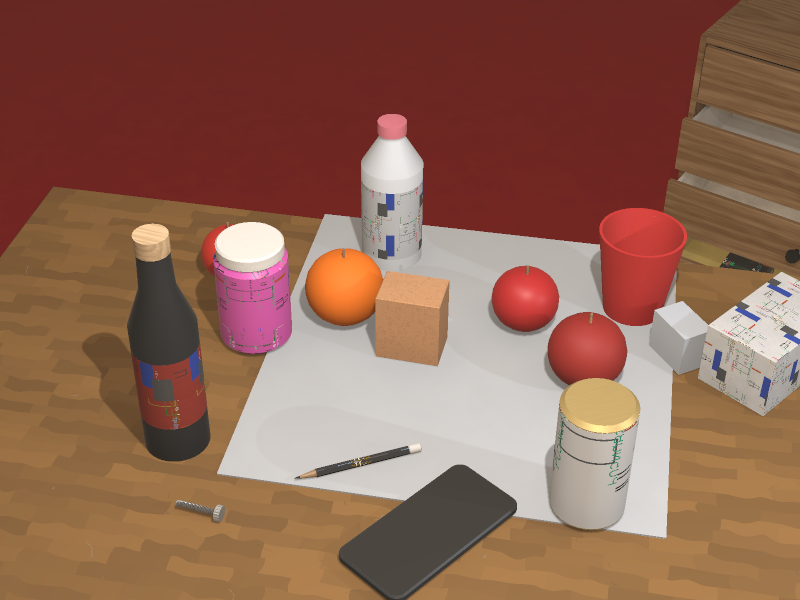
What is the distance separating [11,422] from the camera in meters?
1.233

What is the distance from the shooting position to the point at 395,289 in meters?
1.273

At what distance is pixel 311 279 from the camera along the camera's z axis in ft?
4.314

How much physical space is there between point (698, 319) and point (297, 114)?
7.767ft

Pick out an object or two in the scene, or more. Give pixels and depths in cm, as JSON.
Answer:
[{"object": "can", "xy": [593, 453], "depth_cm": 106.9}, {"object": "pencil", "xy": [362, 461], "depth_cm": 118.3}]

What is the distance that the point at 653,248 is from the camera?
4.465ft

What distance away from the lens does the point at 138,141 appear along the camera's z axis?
341.2 cm

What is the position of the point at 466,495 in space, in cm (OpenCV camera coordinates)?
(5.8, 17.1, 114.9)

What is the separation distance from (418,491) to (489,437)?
10.2 centimetres

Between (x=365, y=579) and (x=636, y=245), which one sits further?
(x=636, y=245)

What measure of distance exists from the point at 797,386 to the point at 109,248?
2.436ft

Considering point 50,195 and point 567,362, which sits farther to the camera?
point 50,195

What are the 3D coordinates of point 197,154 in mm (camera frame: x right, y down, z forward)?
(-518, -372, 3363)

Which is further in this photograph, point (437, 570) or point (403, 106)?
point (403, 106)

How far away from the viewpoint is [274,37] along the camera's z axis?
3881 millimetres

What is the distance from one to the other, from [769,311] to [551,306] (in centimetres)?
20.9

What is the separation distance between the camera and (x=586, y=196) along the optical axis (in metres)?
3.219

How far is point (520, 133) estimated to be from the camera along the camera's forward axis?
11.333 ft
